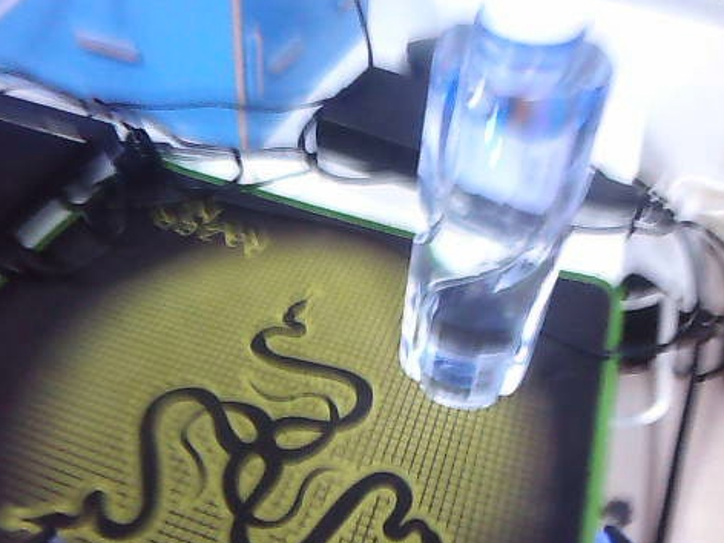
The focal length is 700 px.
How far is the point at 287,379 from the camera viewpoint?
30.2 centimetres

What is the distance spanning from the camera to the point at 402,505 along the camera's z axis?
26.1 cm

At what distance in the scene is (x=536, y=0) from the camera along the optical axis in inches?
7.69

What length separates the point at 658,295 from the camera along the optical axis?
0.38m

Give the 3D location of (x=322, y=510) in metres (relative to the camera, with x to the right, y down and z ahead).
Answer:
(-0.014, 0.087, 0.260)

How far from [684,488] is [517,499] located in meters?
0.13

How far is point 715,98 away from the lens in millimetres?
490

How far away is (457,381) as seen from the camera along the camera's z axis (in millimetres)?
283

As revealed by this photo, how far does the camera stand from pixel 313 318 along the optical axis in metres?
0.33

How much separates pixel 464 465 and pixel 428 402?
3.2cm

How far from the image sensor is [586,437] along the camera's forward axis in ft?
0.94

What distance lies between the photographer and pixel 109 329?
31.8 cm

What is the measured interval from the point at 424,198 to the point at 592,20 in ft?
1.07

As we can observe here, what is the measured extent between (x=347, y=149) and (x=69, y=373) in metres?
0.20

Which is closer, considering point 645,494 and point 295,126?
point 645,494

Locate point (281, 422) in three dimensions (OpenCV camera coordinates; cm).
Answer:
(-3.2, 6.1, 28.6)

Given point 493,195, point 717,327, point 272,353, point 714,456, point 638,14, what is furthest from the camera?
point 638,14

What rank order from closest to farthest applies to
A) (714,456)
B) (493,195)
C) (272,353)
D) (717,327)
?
(493,195)
(272,353)
(714,456)
(717,327)

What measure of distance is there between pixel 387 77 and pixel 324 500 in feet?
0.91

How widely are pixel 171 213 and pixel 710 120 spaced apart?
38.6 cm

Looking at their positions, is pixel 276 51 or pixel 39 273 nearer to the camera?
pixel 39 273

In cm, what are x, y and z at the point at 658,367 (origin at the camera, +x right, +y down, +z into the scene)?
(16.5, 5.3, 38.3)

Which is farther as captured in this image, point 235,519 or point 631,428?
point 631,428
